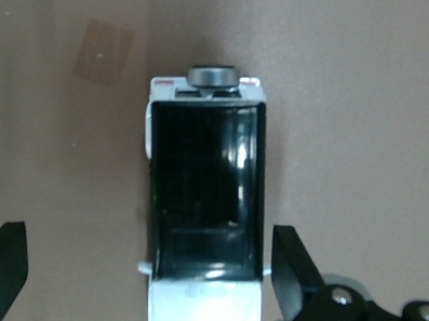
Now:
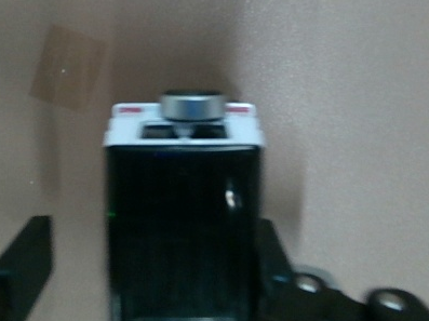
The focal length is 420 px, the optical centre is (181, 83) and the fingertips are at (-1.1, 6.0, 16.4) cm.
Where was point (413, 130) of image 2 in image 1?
[380, 100]
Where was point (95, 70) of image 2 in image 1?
[125, 55]
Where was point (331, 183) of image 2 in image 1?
[313, 144]
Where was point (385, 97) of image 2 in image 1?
[356, 74]
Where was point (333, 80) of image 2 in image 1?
[314, 61]
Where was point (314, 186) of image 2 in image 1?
[300, 147]
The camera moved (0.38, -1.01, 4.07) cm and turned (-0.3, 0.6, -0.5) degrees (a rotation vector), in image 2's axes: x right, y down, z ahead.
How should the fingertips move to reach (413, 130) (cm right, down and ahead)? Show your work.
In image 1: (380, 100)
Lens distortion: small
With the camera's turn undone = (380, 100) rotated by (0.3, -0.6, 0.5) degrees = (374, 99)
Shift in x = 374 - 413 = -39 px
Pixels from centre = 374 - 181 = 193 px
Depth = (focal length * move right - pixels from centre * move ahead) / shift = (420 * 0.38 - 193 * 4.07) / (-39) = (159.6 - 785.51) / (-39) = -625.91 / (-39) = 16.0 cm
Right of the camera = (x - centre x) * depth / focal length = (413 - 181) * 16.0 / 420 = 8.8 cm
Down from the camera = (y - centre y) * depth / focal length = (130 - 83) * 16.0 / 420 = 1.8 cm
Offset = (right, down, depth) - fingertips = (8.8, 1.8, 16.0) - (-1.1, 6.0, 16.4) = (9.9, -4.2, -0.4) cm
Would the fingertips close on that exact spot? no
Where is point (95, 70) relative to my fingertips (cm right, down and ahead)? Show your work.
In image 1: (125, 55)
Lens distortion: small
With the camera's turn undone = (125, 55) rotated by (0.3, -0.6, 0.5) degrees = (121, 52)
Shift in x = 121 - 95 = 26 px
Pixels from centre = 121 - 181 = -60 px
Depth = (focal length * move right - pixels from centre * move ahead) / shift = (420 * 0.38 - (-60) * 4.07) / 26 = (159.6 - (-244.2)) / 26 = 403.8 / 26 = 15.5 cm
Right of the camera = (x - centre x) * depth / focal length = (95 - 181) * 15.5 / 420 = -3.2 cm
Down from the camera = (y - centre y) * depth / focal length = (70 - 83) * 15.5 / 420 = -0.5 cm
Offset = (right, down, depth) - fingertips = (-3.2, -0.5, 15.5) - (-1.1, 6.0, 16.4) = (-2.1, -6.5, -0.9) cm
Would the fingertips close on that exact spot? no
